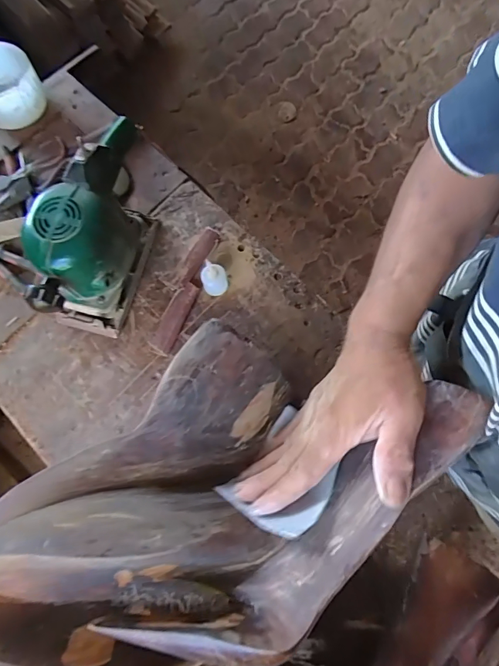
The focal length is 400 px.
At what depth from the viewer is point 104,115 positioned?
2.423 ft

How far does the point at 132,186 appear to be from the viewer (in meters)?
0.703

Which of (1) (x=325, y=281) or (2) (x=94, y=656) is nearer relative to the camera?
(2) (x=94, y=656)

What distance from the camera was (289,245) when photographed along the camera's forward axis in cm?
145.8

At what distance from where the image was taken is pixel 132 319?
0.650 m

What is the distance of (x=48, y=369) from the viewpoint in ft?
2.109

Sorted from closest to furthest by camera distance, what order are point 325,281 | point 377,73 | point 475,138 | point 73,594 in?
point 475,138 → point 73,594 → point 325,281 → point 377,73

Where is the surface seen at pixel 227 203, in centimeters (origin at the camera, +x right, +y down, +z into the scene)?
(-8.2, -47.8, 148.0)

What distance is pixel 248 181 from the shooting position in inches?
58.55

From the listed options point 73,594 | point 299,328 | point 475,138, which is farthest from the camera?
point 299,328

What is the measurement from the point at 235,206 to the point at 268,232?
0.162 m

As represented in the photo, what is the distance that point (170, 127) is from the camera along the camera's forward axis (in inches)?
60.83

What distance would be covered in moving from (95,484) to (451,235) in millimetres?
350

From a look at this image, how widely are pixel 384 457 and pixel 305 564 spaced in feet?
0.330

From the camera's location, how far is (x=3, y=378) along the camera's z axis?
0.648m

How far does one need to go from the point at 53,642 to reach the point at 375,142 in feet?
5.436

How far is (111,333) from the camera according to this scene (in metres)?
0.634

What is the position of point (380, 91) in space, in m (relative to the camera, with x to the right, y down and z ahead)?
(0.516, -0.947, 1.553)

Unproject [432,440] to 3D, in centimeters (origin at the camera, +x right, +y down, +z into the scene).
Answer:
(13.4, 7.8, 29.1)

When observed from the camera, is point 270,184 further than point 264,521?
Yes

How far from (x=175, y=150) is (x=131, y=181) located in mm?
963

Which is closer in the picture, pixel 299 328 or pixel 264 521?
pixel 264 521

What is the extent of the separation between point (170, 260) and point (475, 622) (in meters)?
0.603
